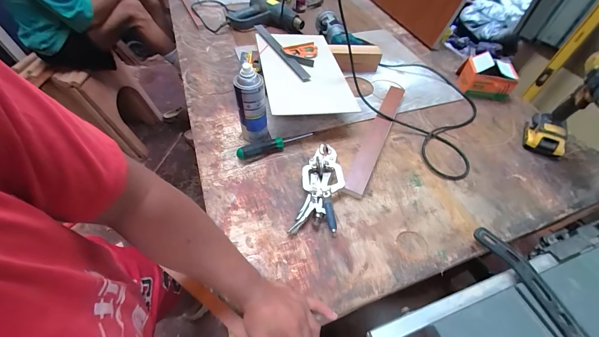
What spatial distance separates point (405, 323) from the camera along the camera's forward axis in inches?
16.82

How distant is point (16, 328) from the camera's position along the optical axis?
18.3cm

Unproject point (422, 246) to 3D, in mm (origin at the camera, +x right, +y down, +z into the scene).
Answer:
(241, 152, 520)

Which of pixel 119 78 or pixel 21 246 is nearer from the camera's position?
pixel 21 246

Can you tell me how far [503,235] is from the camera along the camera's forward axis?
53.2cm

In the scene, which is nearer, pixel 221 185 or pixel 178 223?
pixel 178 223

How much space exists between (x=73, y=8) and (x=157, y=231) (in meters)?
1.22

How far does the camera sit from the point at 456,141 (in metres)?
0.70

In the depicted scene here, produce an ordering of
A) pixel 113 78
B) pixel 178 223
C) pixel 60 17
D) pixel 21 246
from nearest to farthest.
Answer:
1. pixel 21 246
2. pixel 178 223
3. pixel 60 17
4. pixel 113 78

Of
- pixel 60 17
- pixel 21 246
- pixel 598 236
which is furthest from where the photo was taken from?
pixel 60 17

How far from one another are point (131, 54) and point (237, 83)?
2321mm

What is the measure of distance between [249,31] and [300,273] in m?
0.90

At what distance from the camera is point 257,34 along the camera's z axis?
82.3cm

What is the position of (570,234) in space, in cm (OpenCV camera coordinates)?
(53.9, 13.2, 52.9)

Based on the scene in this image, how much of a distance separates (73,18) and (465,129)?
149.6cm

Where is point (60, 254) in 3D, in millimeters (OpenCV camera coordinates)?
(-213, 77, 237)

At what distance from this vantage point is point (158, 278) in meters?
0.57

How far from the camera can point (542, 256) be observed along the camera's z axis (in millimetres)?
503

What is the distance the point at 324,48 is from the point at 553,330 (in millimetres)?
820

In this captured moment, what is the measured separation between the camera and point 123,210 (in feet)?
1.02

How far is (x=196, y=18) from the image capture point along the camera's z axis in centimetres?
106.9

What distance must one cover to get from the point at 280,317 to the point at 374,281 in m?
0.18
